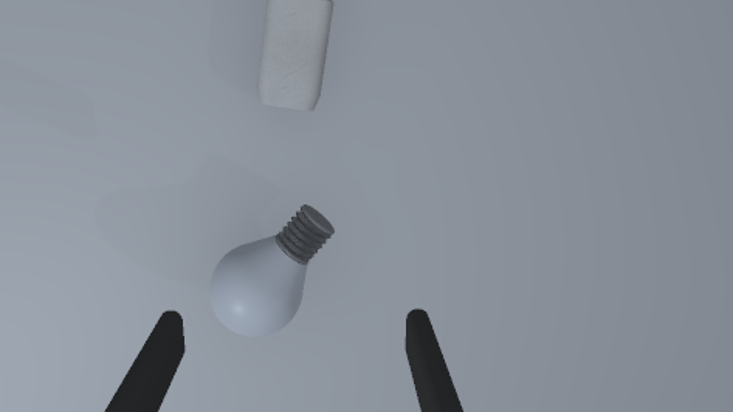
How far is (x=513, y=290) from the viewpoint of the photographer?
0.791 feet

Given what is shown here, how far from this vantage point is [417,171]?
0.726ft

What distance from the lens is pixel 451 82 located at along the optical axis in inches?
8.34

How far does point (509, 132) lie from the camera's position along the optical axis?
220mm

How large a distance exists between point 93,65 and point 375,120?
11.3cm

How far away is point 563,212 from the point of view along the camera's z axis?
0.233m

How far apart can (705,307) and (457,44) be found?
0.166 m

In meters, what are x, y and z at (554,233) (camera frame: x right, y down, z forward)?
(0.080, 0.011, 0.235)

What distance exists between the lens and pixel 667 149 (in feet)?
0.751

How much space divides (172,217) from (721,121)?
0.758 ft

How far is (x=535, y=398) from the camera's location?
25.9 cm

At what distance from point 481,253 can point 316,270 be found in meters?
0.072

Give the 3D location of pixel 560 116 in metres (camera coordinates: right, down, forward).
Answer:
(0.079, -0.037, 0.220)

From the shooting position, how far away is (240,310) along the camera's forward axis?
192mm
